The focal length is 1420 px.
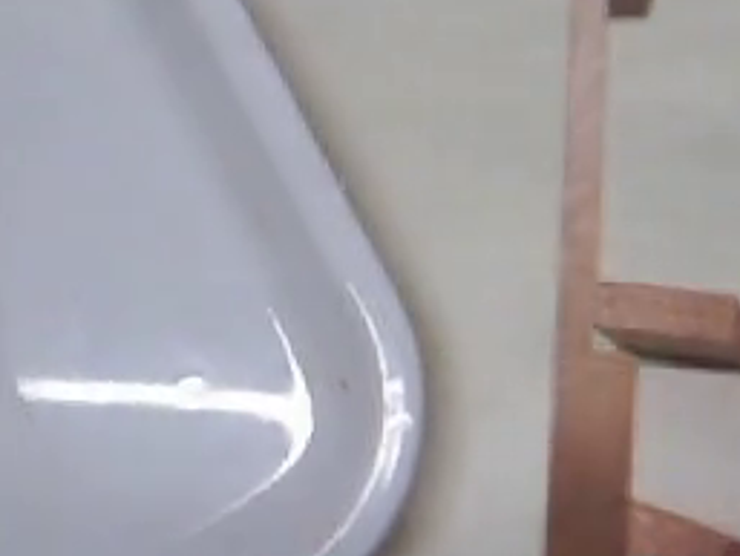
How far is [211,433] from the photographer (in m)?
0.218

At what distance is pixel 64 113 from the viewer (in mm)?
236

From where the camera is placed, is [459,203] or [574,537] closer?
[574,537]

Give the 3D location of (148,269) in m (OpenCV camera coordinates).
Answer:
(-0.034, -0.001, 0.227)

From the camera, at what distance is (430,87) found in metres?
0.219

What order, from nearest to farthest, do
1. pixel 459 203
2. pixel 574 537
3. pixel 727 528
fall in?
pixel 574 537 → pixel 727 528 → pixel 459 203

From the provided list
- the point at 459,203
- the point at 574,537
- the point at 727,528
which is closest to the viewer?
the point at 574,537

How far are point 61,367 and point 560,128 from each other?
86 millimetres

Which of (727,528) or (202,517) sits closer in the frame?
(727,528)

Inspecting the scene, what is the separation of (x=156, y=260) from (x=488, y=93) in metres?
0.058

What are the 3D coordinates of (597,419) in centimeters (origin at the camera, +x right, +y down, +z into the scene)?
(1.8, 1.1, 11.1)

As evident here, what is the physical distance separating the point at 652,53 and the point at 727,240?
0.031 meters

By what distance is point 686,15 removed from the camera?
8.22 inches

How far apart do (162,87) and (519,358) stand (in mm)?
73

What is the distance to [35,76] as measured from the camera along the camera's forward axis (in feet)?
0.784

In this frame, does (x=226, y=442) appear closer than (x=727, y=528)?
No

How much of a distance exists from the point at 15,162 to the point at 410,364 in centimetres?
7.6

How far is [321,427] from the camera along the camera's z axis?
21.2 centimetres

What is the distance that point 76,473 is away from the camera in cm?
22.4

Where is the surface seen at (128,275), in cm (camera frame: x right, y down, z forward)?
(-3.7, 0.0, 22.8)

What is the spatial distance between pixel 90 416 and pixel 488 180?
2.82 inches

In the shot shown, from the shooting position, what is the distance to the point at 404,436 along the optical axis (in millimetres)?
202

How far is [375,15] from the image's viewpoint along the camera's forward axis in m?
0.224
